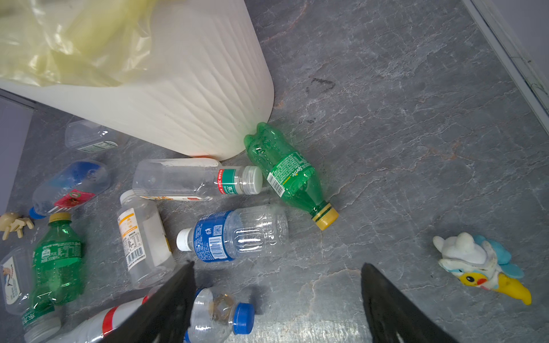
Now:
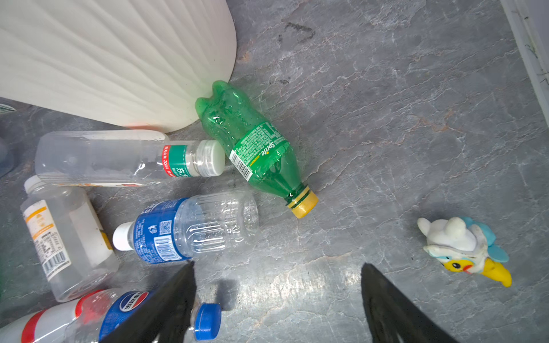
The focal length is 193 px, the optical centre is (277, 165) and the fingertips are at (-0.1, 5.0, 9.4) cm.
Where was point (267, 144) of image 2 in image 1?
[297, 168]
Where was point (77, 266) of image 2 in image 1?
[147, 262]
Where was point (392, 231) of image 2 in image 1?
[410, 249]
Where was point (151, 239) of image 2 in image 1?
[207, 239]
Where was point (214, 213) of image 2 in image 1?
[254, 220]
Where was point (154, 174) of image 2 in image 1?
[209, 191]
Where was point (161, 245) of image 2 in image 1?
[214, 244]
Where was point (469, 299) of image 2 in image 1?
[497, 323]
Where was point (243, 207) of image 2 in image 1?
[276, 218]
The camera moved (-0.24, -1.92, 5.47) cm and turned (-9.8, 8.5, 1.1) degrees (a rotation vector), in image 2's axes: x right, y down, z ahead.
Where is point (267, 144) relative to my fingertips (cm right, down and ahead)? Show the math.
Same point in image 1: (297, 168)
Lens distortion: small
Corrected for the turn = (297, 168) rotated by (9.8, -8.5, -1.1) degrees = (268, 135)
Parallax in y = 135 - 144 = -9 px, too small to triangulate
Estimated depth ≈ 18.9 cm
Right of the camera ≈ -1.0 cm
Down from the camera ≈ -1.9 cm
Offset = (right, down, depth) - fingertips = (-1.0, -1.9, 18.9) - (-0.1, 5.0, 9.4) = (-0.9, -6.9, 9.5) cm
Is that point where the fingertips would close? no
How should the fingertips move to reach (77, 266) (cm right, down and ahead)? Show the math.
Same point in image 1: (147, 262)
Lens distortion: small
Corrected for the turn = (147, 262) rotated by (9.8, -8.5, -1.1) degrees = (114, 235)
Parallax in x = 114 - 77 = 37 px
Pixels from centre = 114 - 277 = -163 px
Depth = (focal length * move right - pixels from centre * move ahead) / parallax = (193 * (-0.24) - (-163) * 5.47) / 37 = (-46.32 - (-891.61)) / 37 = 845.29 / 37 = 22.8 cm
Right of the camera ≈ -23.8 cm
Down from the camera ≈ 11.4 cm
Offset = (right, down, depth) - fingertips = (-23.8, 11.4, 22.8) - (-0.1, 5.0, 9.4) = (-23.7, 6.4, 13.4) cm
Is that point where the fingertips would close? no
